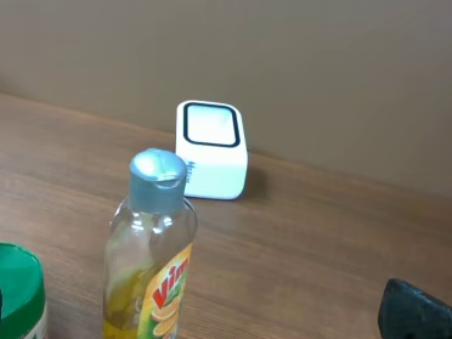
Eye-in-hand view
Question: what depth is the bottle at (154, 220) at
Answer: ~210 millimeters.

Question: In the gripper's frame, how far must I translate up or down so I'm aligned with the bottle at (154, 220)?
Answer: Down: 48 millimeters.

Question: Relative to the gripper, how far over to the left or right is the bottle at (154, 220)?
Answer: Left: 20 millimeters.

